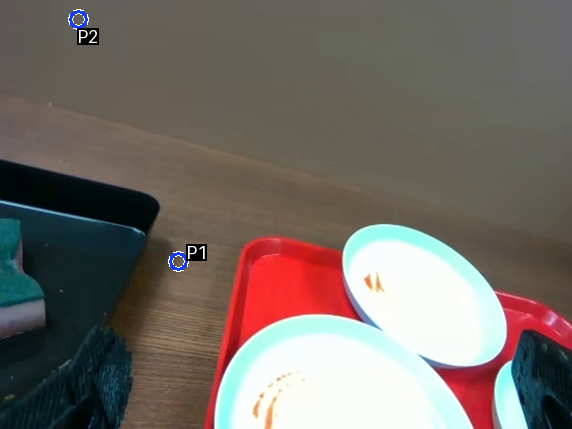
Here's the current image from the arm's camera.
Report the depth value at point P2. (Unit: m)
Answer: 0.510
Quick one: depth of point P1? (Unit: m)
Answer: 0.371
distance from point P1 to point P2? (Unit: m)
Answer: 0.359
